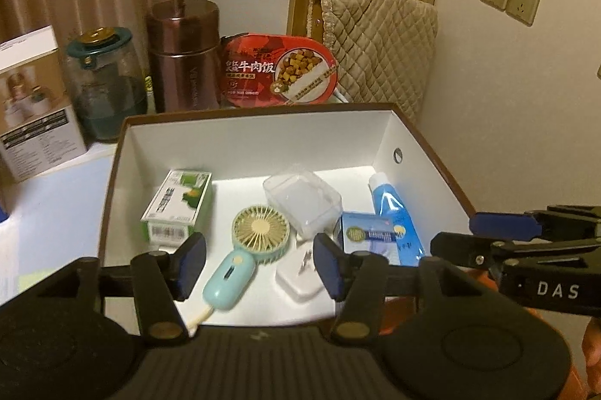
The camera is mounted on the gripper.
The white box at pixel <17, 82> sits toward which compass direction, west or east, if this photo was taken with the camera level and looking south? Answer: East.
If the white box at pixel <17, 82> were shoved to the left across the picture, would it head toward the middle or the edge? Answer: The edge.
